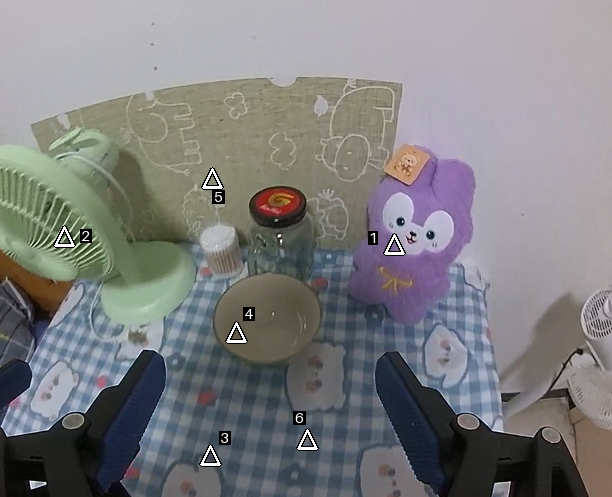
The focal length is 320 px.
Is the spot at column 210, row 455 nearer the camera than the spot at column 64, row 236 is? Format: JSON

{"value": false}

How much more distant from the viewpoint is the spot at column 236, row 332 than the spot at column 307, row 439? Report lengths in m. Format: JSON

{"value_m": 0.054}

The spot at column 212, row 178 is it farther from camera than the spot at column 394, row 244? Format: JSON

{"value": true}

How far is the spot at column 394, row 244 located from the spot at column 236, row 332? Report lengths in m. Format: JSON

{"value_m": 0.218}

